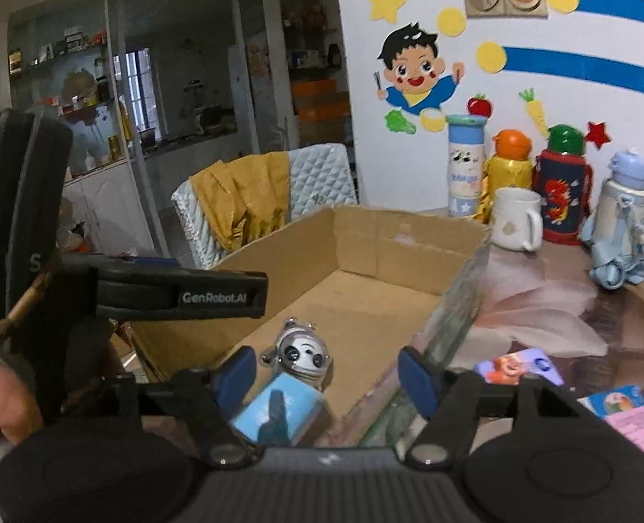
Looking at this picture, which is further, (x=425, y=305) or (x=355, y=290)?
(x=355, y=290)

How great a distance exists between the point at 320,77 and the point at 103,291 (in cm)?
334.4

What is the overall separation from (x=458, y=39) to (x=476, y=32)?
0.142ft

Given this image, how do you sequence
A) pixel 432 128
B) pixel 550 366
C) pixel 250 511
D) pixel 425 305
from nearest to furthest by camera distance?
pixel 250 511, pixel 550 366, pixel 425 305, pixel 432 128

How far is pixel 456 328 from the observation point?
11.01 inches

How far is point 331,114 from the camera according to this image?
2.841 m

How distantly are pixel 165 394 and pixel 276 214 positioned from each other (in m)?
0.610

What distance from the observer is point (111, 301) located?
0.367ft

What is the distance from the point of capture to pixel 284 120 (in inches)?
110.89

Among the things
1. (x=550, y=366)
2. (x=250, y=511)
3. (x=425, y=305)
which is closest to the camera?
(x=250, y=511)

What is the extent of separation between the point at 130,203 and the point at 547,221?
7.017 feet

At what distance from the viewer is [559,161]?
443 millimetres

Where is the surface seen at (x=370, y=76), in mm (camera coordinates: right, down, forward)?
(114, -449, 737)

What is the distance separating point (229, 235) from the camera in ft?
2.006

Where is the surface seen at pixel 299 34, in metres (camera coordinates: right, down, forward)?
(-0.218, -2.115, 2.678)

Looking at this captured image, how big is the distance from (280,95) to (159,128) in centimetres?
197.3

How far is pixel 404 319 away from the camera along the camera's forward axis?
1.225 feet

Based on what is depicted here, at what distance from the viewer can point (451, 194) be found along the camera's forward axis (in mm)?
612

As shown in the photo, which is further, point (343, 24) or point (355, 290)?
point (343, 24)

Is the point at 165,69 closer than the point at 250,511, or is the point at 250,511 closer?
the point at 250,511

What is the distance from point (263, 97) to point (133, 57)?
2.137 meters

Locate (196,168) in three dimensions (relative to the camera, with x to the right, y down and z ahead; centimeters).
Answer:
(-148.1, -110.9, 375.8)

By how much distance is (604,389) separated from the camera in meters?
0.229
